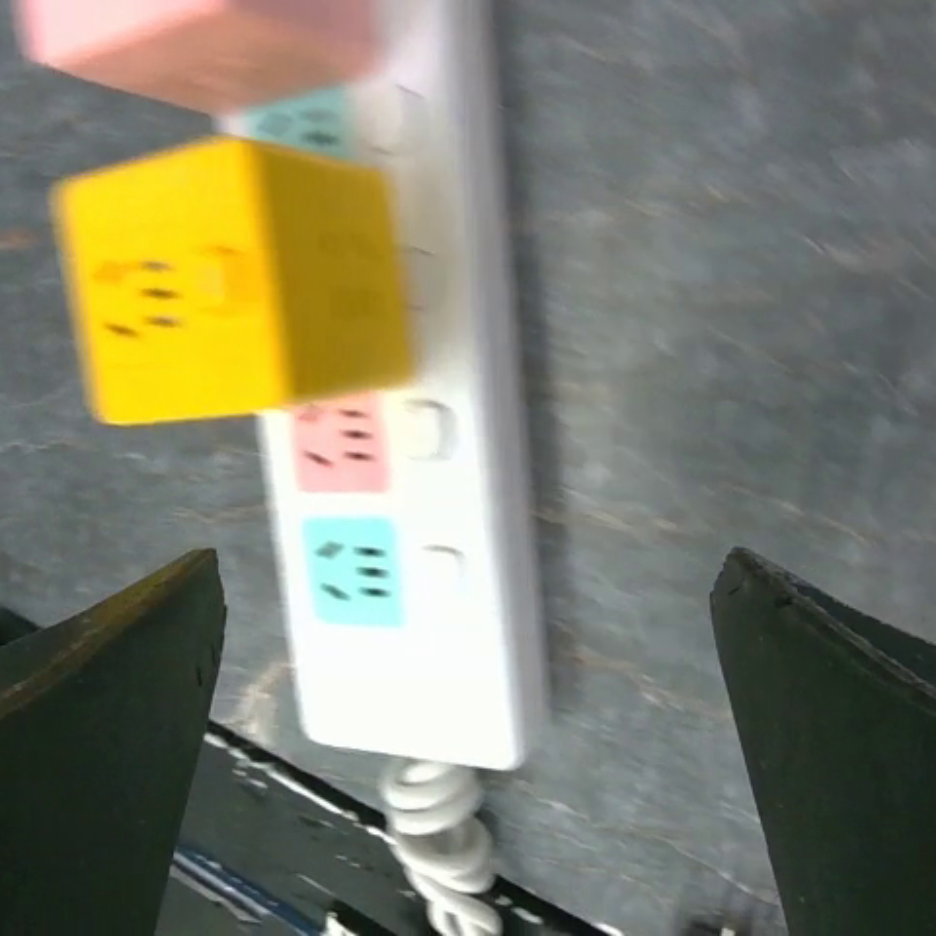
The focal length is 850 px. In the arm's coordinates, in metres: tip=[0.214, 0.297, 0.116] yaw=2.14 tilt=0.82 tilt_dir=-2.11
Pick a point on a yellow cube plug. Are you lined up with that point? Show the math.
Yellow cube plug: at (225, 238)
Spot straight below the gripper: (631, 469)
Offset right in the picture ≈ -0.066 m
Offset up in the picture ≈ 0.060 m
Picture right, in the arm's axes = (cos(yaw), sin(yaw)) = (cos(2.14), sin(2.14)) = (-0.539, 0.842)
Picture up, in the arm's axes = (-sin(yaw), cos(yaw)) = (-0.842, -0.539)
Move = offset right × picture right + offset up × picture up = -0.066 × (-0.539, 0.842) + 0.060 × (-0.842, -0.539) = (-0.015, -0.088) m
Goal = tip + move = (0.214, 0.297) + (-0.015, -0.088) = (0.199, 0.209) m
Length of the move = √((-0.015)² + (-0.088)²) = 0.089 m
Lined up (within 0.02 m)? 0.089 ≥ 0.02, so no
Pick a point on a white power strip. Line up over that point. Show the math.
White power strip: at (398, 463)
Spot straight below the gripper: (631, 469)
Offset right in the picture ≈ -0.061 m
Offset up in the picture ≈ 0.002 m
Picture right, in the arm's axes = (cos(yaw), sin(yaw)) = (cos(2.14), sin(2.14)) = (-0.539, 0.842)
Picture up, in the arm's axes = (-sin(yaw), cos(yaw)) = (-0.842, -0.539)
Move = offset right × picture right + offset up × picture up = -0.061 × (-0.539, 0.842) + 0.002 × (-0.842, -0.539) = (0.031, -0.052) m
Goal = tip + move = (0.214, 0.297) + (0.031, -0.052) = (0.245, 0.245) m
Length of the move = √(0.031² + (-0.052)²) = 0.061 m
Already lined up (within 0.02 m)? 0.061 ≥ 0.02, so no
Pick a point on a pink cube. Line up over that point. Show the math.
Pink cube: at (215, 57)
Spot straight below the gripper: (631, 469)
Offset right in the picture ≈ -0.088 m
Offset up in the picture ≈ 0.106 m
Picture right, in the arm's axes = (cos(yaw), sin(yaw)) = (cos(2.14), sin(2.14)) = (-0.539, 0.842)
Picture up, in the arm's axes = (-sin(yaw), cos(yaw)) = (-0.842, -0.539)
Move = offset right × picture right + offset up × picture up = -0.088 × (-0.539, 0.842) + 0.106 × (-0.842, -0.539) = (-0.042, -0.131) m
Goal = tip + move = (0.214, 0.297) + (-0.042, -0.131) = (0.172, 0.166) m
Length of the move = √((-0.042)² + (-0.131)²) = 0.138 m
Already lined up (within 0.02 m)? 0.138 ≥ 0.02, so no
